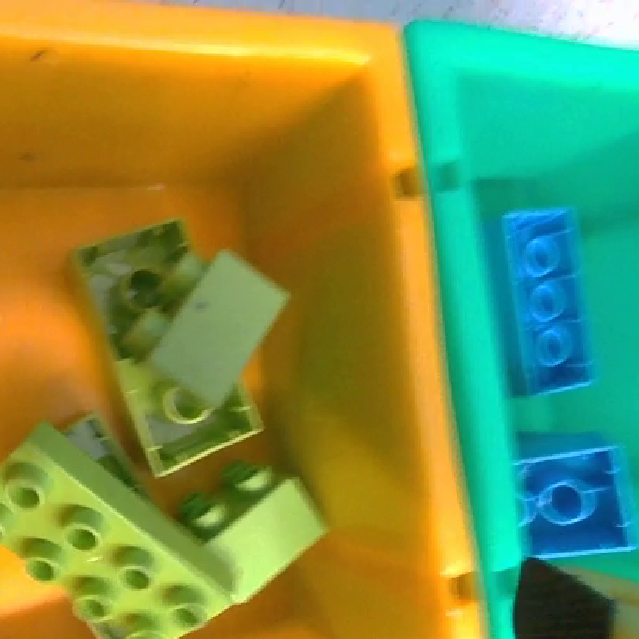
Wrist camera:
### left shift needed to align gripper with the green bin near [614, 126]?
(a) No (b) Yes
(a) No

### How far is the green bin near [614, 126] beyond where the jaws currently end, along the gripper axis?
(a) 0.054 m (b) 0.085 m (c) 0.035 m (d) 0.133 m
(d) 0.133 m

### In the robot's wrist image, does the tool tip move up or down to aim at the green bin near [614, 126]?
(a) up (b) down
(a) up

